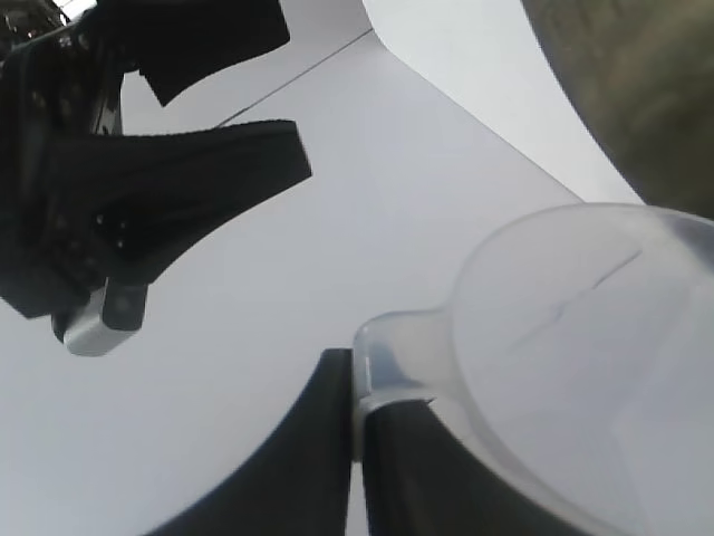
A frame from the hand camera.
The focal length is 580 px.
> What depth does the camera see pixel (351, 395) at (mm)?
The camera is 100 millimetres from pixel (351, 395).
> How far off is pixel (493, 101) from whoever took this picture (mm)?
Pixel (493, 101) sits about 490 millimetres away.
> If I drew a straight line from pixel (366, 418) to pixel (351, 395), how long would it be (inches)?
About 0.2 inches.
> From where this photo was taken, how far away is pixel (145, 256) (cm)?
Around 18.2 centimetres.
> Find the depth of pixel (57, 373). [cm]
Roughly 51.9 centimetres.
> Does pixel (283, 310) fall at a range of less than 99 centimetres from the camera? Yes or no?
yes
